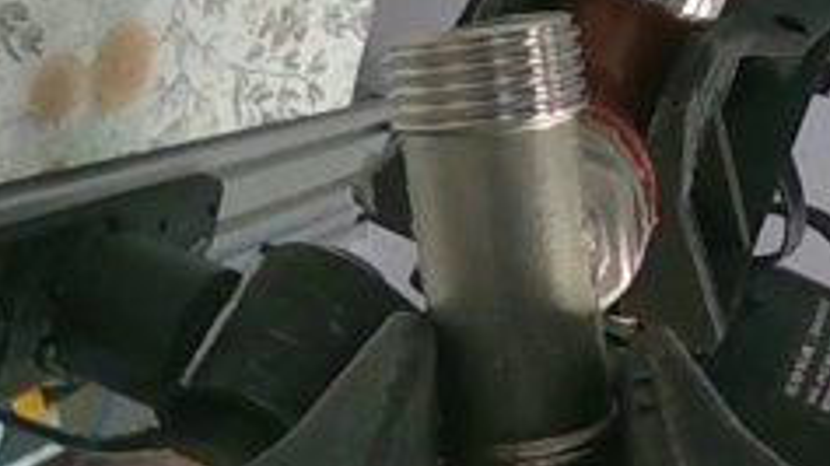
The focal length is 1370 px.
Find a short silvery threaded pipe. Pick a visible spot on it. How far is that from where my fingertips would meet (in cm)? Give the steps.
Where the fingertips would meet: pixel (523, 347), depth: about 14.9 cm
Short silvery threaded pipe: pixel (492, 96), depth: about 13.3 cm
Ahead = object depth - fingertip depth = 13.3 - 14.9 = -1.6 cm
Right of the fingertips: about -0.3 cm
Down from the fingertips: about -2.6 cm
Straight-line distance = sqrt(ahead^2 + right^2 + down^2) = sqrt((-1.6)^2 + (-0.3)^2 + (-2.6)^2) = 3.1 cm
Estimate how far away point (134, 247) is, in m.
0.530
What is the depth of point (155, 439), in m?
0.501
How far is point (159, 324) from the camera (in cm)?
50.9
